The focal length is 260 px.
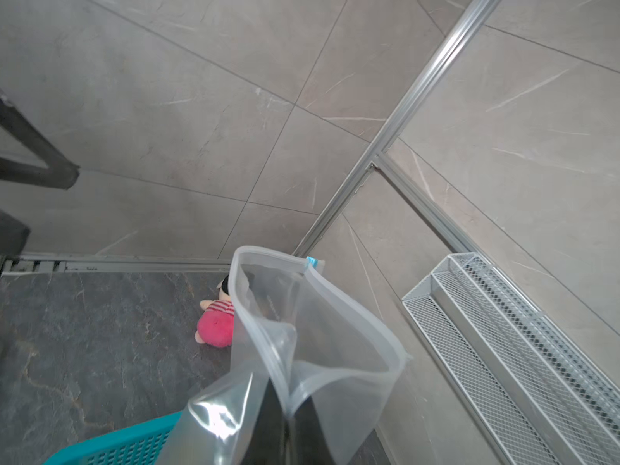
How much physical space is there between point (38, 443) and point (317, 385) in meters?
0.500

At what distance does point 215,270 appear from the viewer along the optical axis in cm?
71.2

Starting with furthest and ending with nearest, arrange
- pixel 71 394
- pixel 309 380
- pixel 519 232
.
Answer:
1. pixel 519 232
2. pixel 71 394
3. pixel 309 380

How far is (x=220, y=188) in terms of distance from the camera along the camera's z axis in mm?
598

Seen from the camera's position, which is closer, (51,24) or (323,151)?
(51,24)

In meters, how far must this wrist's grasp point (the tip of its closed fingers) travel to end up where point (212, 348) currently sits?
0.525

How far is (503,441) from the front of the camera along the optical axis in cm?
40.4

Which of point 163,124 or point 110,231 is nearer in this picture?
point 163,124

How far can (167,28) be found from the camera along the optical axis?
14.58 inches

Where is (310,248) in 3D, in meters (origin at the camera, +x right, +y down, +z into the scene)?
(-0.001, 0.052, 0.891)

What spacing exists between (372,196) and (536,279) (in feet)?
1.259

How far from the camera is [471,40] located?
57.7cm

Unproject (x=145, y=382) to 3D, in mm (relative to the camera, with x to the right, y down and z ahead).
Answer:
(-290, 247, 438)

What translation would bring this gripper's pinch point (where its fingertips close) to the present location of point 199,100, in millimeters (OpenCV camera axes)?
(-193, -272, 359)

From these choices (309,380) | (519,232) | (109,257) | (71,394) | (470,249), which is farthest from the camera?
(109,257)

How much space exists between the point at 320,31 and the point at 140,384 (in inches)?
26.00

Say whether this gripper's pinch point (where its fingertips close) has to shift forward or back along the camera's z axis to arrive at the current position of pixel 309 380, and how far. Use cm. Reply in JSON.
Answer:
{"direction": "back", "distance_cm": 2.0}

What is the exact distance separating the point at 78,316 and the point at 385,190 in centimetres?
72.0

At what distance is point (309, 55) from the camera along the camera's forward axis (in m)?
0.487

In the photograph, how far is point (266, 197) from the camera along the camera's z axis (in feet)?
2.232

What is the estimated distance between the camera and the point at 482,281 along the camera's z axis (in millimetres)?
499

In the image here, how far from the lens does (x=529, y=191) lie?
1.597ft

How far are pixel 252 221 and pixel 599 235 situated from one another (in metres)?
0.665

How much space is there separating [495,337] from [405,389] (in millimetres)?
267

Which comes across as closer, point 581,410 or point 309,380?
point 309,380

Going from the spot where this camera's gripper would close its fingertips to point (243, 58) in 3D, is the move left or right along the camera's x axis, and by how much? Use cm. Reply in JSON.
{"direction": "left", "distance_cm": 10.9}

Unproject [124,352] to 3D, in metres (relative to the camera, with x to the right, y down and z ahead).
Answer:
(-0.338, 0.204, 0.448)
